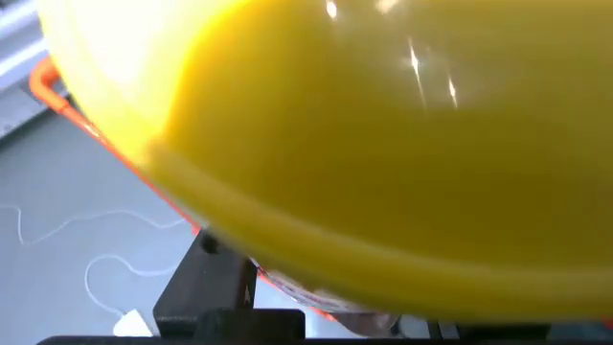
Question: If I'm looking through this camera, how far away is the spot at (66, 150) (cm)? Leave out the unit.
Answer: 130.5

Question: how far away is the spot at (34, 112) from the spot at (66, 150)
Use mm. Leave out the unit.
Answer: 219

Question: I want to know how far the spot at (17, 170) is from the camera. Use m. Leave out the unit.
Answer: 1.291

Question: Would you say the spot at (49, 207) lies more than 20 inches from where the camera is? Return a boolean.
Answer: true

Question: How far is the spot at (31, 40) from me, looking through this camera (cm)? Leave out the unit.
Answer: 112.1

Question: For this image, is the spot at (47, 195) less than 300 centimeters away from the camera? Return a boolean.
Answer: true

